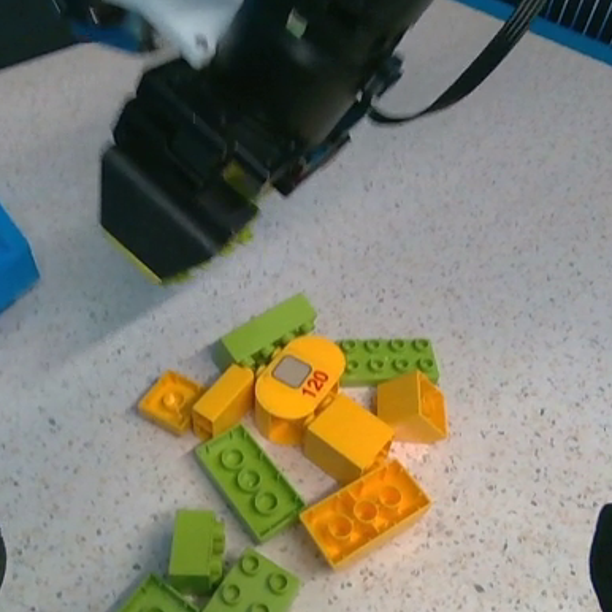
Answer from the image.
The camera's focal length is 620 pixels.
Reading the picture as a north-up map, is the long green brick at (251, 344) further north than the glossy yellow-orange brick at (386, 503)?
yes
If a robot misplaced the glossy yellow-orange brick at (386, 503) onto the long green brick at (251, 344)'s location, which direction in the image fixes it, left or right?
right
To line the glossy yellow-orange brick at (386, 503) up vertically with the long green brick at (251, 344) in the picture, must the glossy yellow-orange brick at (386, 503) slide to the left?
yes
